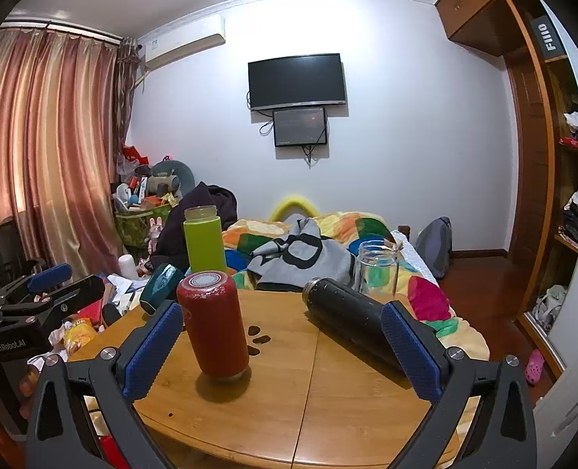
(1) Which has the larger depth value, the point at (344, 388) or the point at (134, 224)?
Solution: Of the point at (344, 388) and the point at (134, 224), the one sitting further away is the point at (134, 224).
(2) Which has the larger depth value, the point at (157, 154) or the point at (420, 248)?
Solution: Of the point at (157, 154) and the point at (420, 248), the one sitting further away is the point at (157, 154).
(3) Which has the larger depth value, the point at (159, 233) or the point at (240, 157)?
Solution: Of the point at (159, 233) and the point at (240, 157), the one sitting further away is the point at (240, 157).
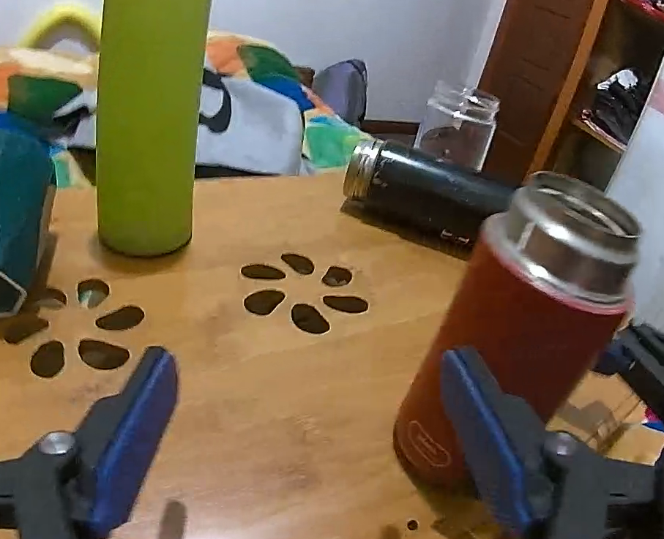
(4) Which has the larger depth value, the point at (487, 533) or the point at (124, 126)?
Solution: Of the point at (487, 533) and the point at (124, 126), the one sitting further away is the point at (124, 126).
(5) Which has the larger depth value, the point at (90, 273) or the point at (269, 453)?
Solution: Of the point at (90, 273) and the point at (269, 453), the one sitting further away is the point at (90, 273).
